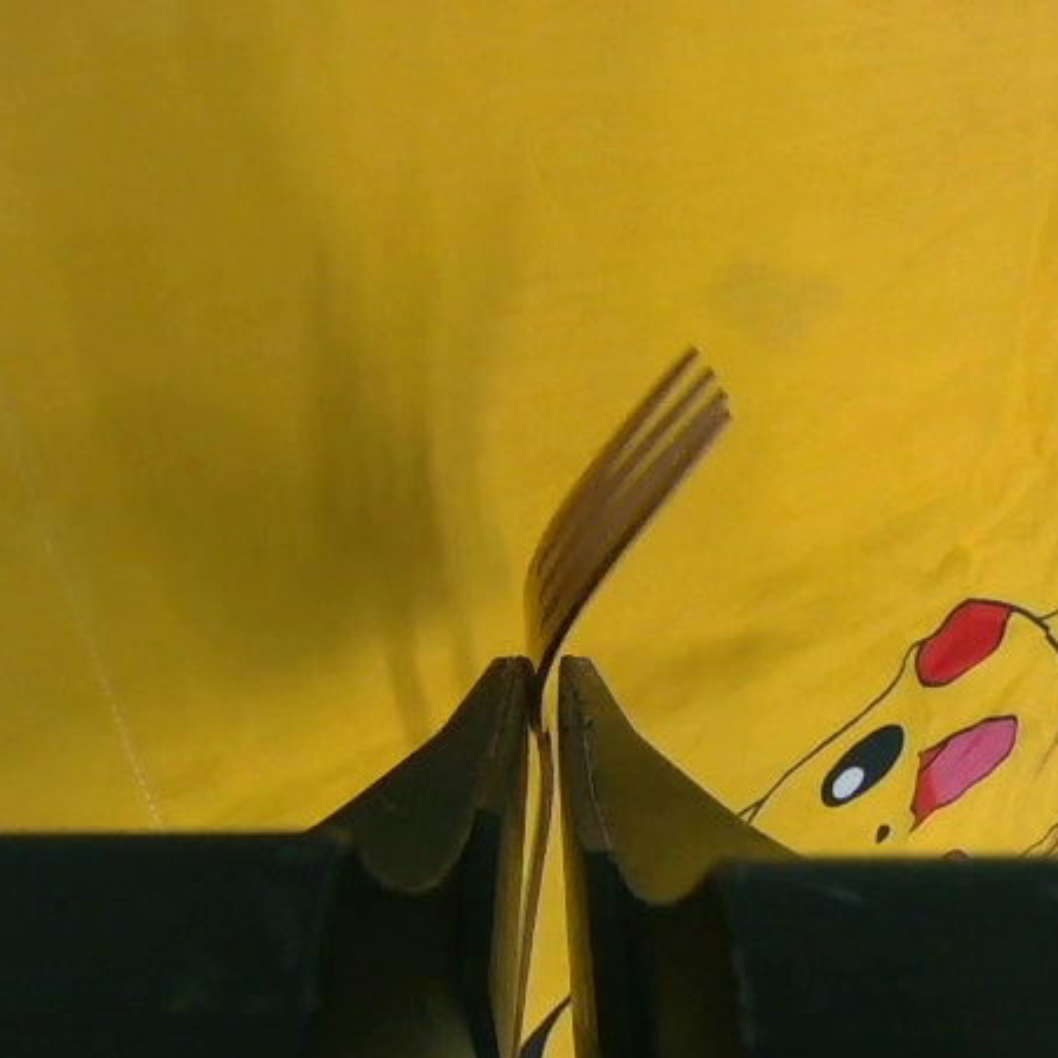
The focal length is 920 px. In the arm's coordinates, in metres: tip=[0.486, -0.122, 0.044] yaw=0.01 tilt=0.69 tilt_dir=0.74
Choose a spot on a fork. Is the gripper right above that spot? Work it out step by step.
Fork: at (672, 428)
Spot straight below the gripper: (489, 636)
Error right in the picture: about 0.037 m
Error up in the picture: about 0.033 m
Picture right, in the arm's axes = (cos(yaw), sin(yaw)) = (cos(0.01), sin(0.01)) = (1.000, 0.010)
Picture up, in the arm's axes = (-sin(yaw), cos(yaw)) = (-0.010, 1.000)
Move = error right * picture right + error up * picture up = 0.037 * (1.000, 0.010) + 0.033 * (-0.010, 1.000) = (0.037, 0.033) m
Goal = tip + move = (0.486, -0.122) + (0.037, 0.033) = (0.523, -0.089) m
Length of the move = sqrt(0.037^2 + 0.033^2) = 0.050 m
Lined up (within 0.02 m)? 0.050 >= 0.02, so no
